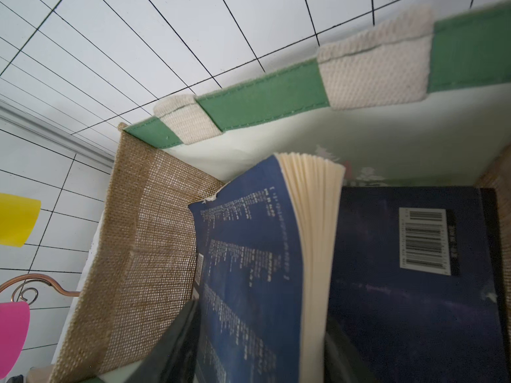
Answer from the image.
Say the depth of the barcode at (425, 242). Roughly is fine. -> 143 millimetres
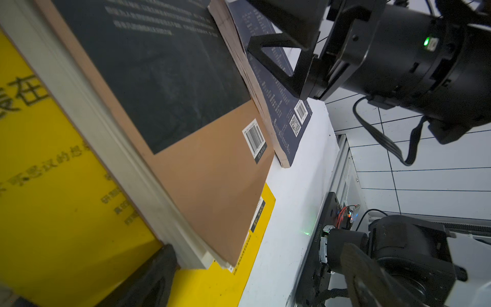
Say the depth of the yellow book at (53, 186). Roughly is fine. -> 68 millimetres
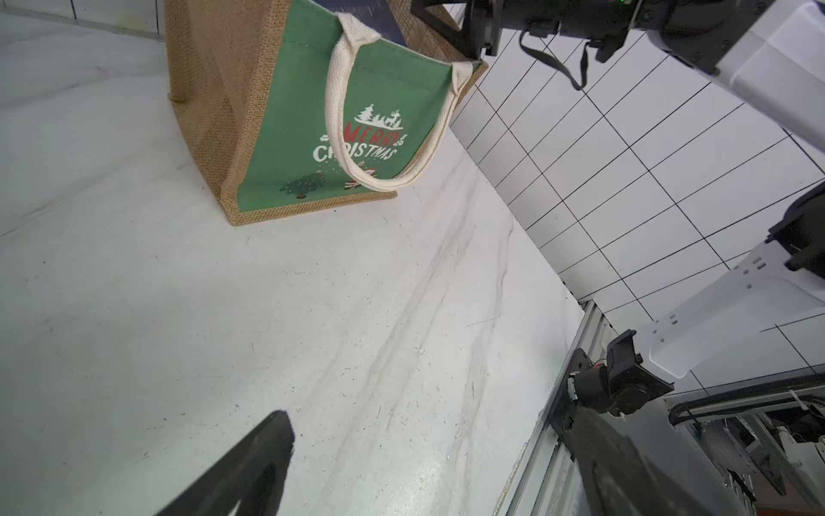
Say the depth of the bag at (304, 135). Roughly is fine. -> 269 millimetres
